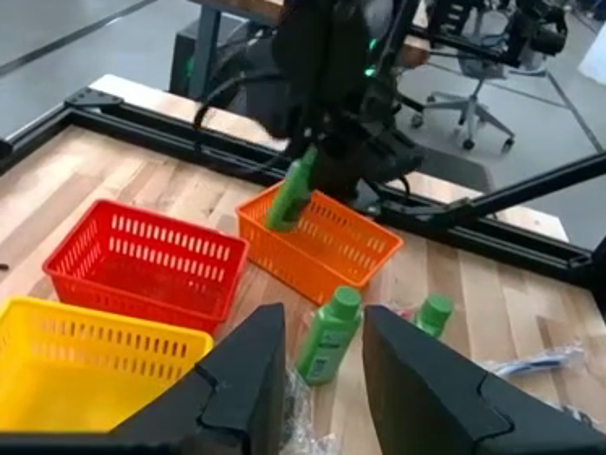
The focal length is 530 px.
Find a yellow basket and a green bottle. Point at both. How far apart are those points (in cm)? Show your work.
Yellow basket: pixel (68, 368), depth ≈ 40.5 cm
Green bottle: pixel (339, 318), depth ≈ 41.4 cm
Offset across the image ≈ 21.3 cm
Depth offset = 41.4 − 40.5 = 0.9 cm
Total distance = √(offset across the image² + depth offset²) = √(21.3² + 0.9²) = 21.3 cm
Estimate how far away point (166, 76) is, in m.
2.890
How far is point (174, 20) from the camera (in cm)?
374.5
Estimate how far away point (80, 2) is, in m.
3.636
